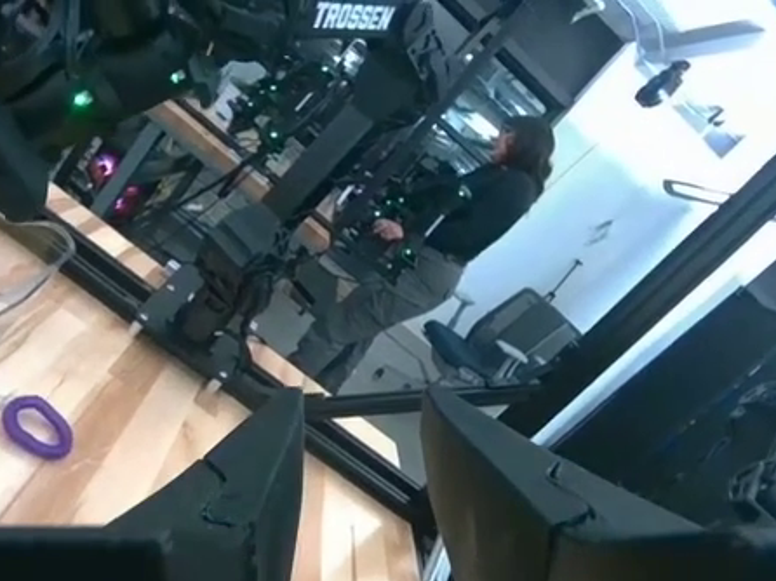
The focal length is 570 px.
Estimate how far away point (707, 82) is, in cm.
369.1
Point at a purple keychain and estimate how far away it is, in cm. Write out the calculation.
Pixel: (23, 402)
Opposite edges: (6, 397), (64, 455)
Apparent size = sqrt((64 - 6)^2 + (455 - 397)^2) = 82 px
Actual size ≈ 6.2 cm
Distance = focal length * actual size / apparent size = 570 * 6.2 / 82 = 43.1 cm
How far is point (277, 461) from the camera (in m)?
0.07
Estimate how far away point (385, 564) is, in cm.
61.2
